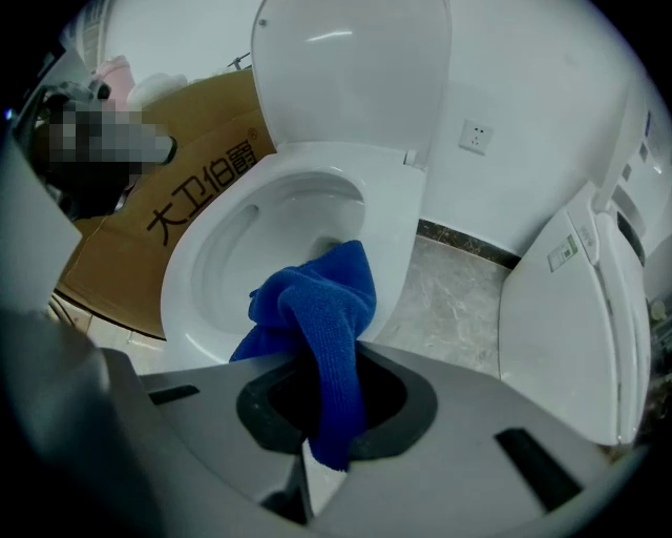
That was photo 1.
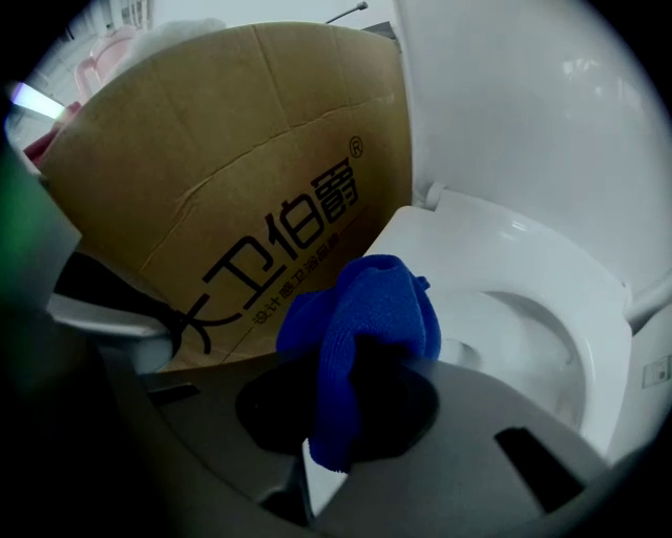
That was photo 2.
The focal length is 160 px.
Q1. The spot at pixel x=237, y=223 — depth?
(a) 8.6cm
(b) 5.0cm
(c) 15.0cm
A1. (c)

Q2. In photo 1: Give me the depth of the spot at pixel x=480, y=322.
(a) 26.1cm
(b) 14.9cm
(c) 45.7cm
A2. (c)

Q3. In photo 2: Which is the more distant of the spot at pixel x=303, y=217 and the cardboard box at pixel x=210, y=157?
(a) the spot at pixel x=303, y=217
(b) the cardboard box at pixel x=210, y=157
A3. (a)

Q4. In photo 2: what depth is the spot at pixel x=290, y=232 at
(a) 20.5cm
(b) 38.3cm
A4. (a)

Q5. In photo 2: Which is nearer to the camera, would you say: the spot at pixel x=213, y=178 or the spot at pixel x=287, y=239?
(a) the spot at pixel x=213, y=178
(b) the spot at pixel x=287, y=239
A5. (a)

